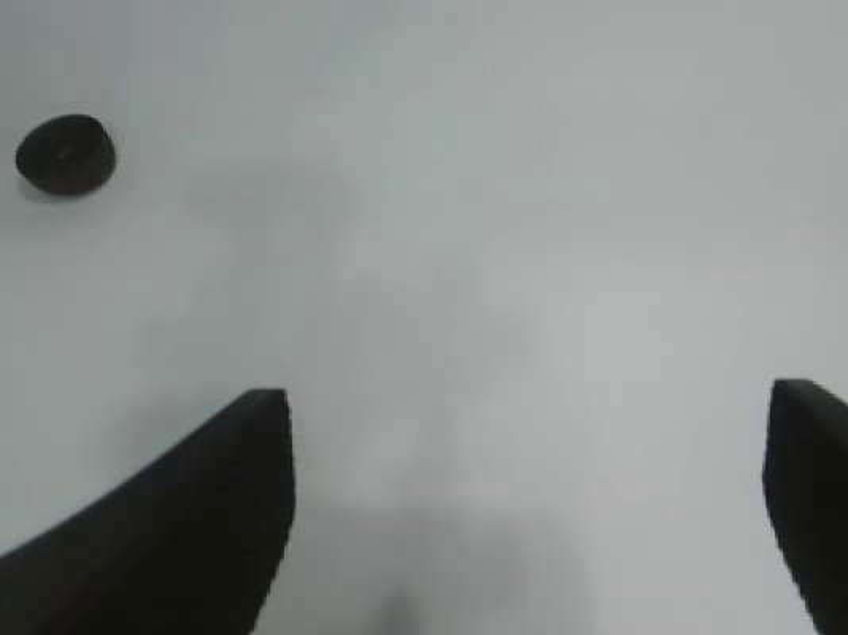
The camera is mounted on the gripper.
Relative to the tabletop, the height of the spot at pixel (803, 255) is 0 millimetres.
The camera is 368 millimetres above the tabletop.
